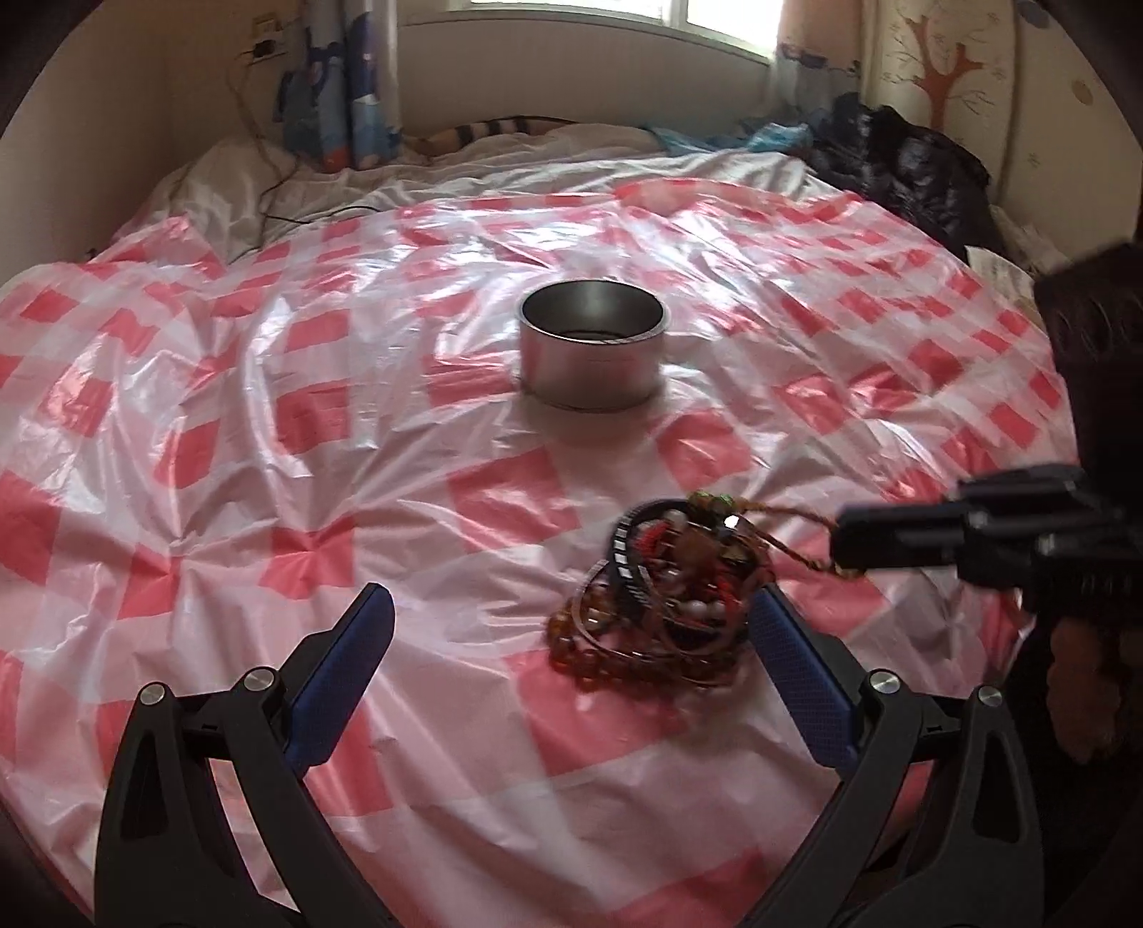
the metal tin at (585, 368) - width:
3.4 inches
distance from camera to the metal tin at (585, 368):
9.6 inches
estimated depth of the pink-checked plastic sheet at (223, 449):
9.0 inches
